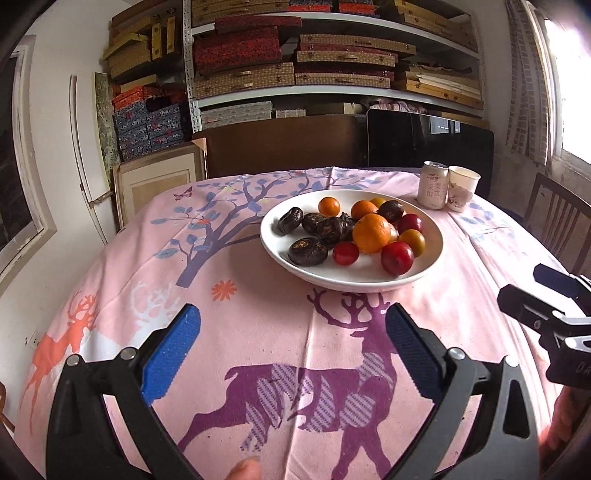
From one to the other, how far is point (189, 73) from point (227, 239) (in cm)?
114.5

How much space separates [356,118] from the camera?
41.21 inches

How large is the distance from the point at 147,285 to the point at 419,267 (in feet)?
1.15

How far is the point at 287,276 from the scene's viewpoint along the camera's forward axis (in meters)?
0.27

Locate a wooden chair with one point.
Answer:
(561, 222)

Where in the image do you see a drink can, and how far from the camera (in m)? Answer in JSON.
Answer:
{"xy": [433, 185], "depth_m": 0.376}

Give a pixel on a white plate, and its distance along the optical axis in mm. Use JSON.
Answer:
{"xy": [432, 236], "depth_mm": 276}

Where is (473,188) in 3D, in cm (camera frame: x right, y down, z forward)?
(36.4, -11.1, 34.0)

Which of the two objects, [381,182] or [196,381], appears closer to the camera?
[196,381]

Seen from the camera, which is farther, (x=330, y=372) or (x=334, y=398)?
(x=330, y=372)

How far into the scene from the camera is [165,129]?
1091 mm

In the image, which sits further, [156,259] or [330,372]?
[156,259]

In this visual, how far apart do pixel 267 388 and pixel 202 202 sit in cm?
44.2

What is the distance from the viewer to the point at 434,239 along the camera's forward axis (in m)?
0.27

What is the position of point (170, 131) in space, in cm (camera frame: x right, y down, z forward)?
(-72.9, -67.2, 110.2)

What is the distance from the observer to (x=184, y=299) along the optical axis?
24.4 centimetres

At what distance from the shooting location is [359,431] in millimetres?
118

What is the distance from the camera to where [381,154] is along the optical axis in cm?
106.6

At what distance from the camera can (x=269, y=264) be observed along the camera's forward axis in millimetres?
291

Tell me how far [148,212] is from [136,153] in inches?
42.63

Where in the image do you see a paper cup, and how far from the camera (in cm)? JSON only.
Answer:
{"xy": [461, 188], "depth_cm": 35.2}
